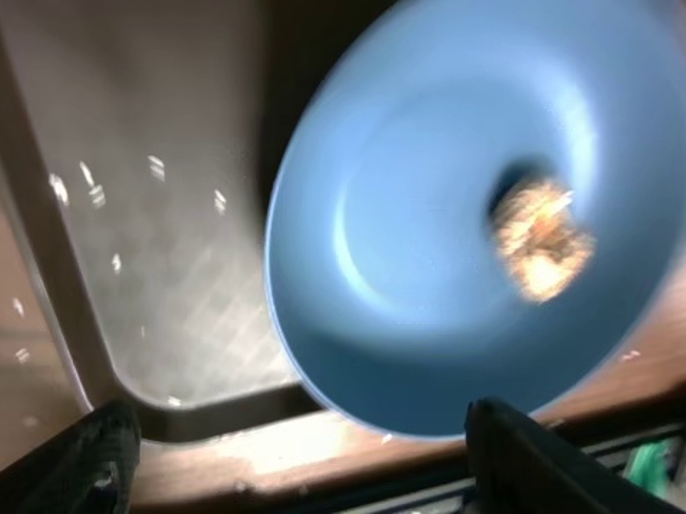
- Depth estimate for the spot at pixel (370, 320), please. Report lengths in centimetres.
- Looks like 23 centimetres.
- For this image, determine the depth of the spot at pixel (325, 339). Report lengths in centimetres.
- Estimated at 21 centimetres.
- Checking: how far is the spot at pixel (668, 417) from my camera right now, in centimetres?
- About 34 centimetres from the camera.
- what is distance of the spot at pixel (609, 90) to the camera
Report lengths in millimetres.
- Approximately 215 millimetres.
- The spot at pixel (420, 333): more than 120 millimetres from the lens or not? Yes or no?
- yes
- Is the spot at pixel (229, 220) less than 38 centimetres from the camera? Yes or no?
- yes
